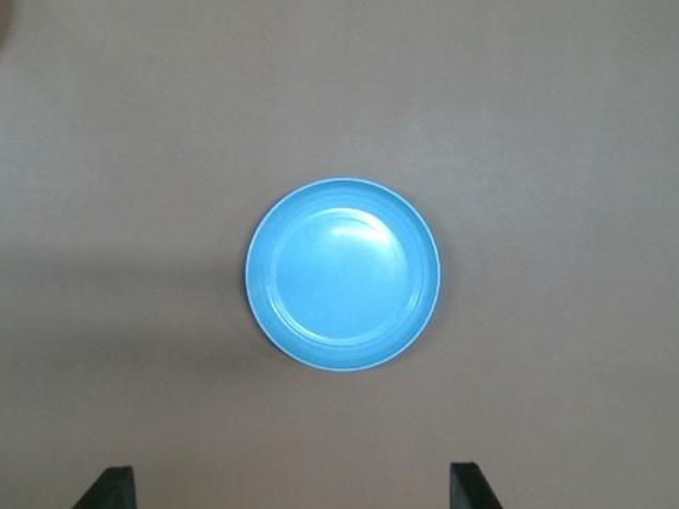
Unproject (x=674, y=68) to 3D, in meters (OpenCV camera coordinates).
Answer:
(0.344, -0.191, 0.558)

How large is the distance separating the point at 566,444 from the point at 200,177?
492 millimetres

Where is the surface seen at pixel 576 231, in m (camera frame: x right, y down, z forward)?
(0.250, -0.025, 0.568)

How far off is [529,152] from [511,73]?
82 mm

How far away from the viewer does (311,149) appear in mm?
558

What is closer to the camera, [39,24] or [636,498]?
[39,24]

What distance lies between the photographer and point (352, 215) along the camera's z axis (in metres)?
0.557

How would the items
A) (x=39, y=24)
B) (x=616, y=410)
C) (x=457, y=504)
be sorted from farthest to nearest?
(x=616, y=410) > (x=39, y=24) > (x=457, y=504)

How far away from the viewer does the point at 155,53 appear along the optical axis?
0.549 meters

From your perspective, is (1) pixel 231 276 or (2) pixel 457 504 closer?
(2) pixel 457 504

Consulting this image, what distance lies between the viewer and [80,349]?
0.569m

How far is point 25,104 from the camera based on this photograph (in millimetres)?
551

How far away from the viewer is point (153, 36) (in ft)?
1.798

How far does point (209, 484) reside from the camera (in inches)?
22.90

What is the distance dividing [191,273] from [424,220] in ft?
0.830

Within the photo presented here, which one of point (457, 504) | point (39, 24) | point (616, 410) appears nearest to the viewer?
point (457, 504)

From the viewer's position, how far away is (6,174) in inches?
21.85

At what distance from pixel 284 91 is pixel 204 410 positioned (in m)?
0.351

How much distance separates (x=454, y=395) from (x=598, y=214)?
245mm

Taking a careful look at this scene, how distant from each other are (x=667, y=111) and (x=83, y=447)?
0.722 metres

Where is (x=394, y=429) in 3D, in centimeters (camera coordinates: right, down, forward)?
(6.0, 19.3, 58.0)

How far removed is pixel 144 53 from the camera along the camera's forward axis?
1.802 feet
